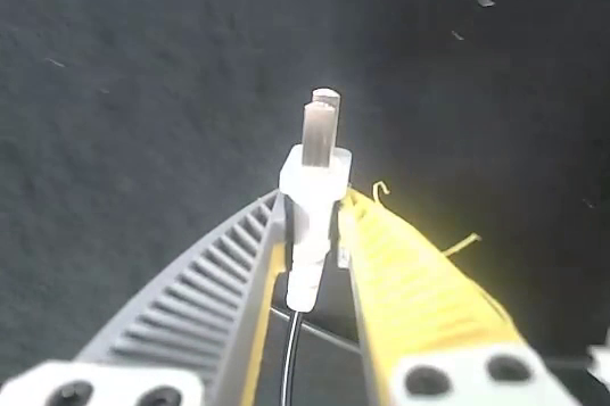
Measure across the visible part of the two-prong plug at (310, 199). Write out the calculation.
Actual size ~ 1.3 cm
Edge pixels: (280, 191), (333, 206)
Apparent size = sqrt((333 - 280)**2 + (206 - 191)**2) = 55 px
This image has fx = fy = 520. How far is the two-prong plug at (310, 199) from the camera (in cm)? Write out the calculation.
Distance from the camera = focal length * actual size / apparent size = 520 * 1.3 / 55 = 12.3 cm
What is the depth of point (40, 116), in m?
0.16
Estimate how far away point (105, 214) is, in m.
0.17
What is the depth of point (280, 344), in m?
0.19
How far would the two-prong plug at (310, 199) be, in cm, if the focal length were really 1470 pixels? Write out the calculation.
Distance from the camera = focal length * actual size / apparent size = 1470 * 1.3 / 55 = 34.7 cm
